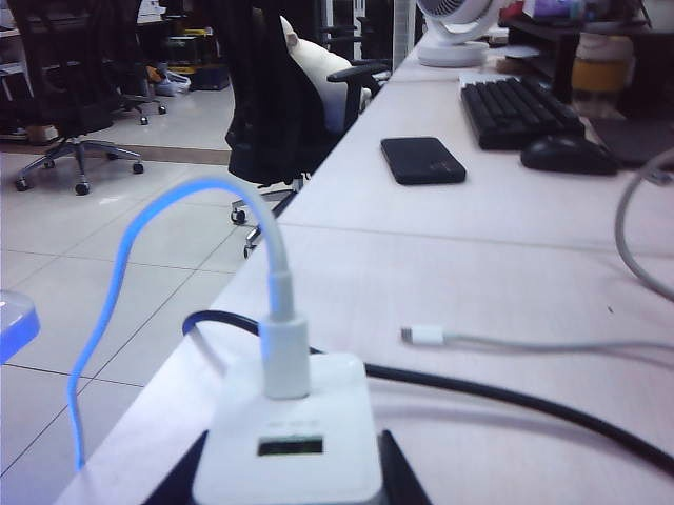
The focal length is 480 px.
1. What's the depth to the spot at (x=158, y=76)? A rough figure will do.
About 444 centimetres from the camera.
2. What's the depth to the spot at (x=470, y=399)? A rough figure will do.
About 26 centimetres from the camera.
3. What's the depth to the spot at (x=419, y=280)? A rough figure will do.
About 37 centimetres from the camera.
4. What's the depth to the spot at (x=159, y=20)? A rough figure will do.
About 433 centimetres from the camera.
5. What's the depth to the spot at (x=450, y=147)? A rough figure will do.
About 68 centimetres from the camera.
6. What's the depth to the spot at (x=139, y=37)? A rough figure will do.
About 433 centimetres from the camera.
